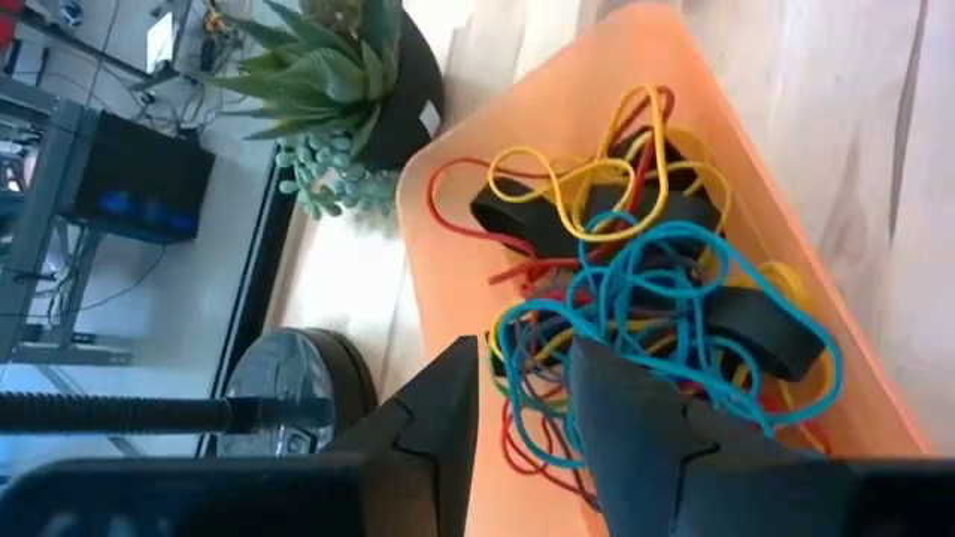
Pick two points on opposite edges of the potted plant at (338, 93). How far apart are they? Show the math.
Real size ≈ 9.4 cm
Endpoints: (278, 138), (420, 33)
Size in pixels = √((420 − 278)² + (138 − 33)²) = 177 px
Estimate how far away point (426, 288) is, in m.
0.208
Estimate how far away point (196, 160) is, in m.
2.270
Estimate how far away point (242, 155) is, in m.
2.168
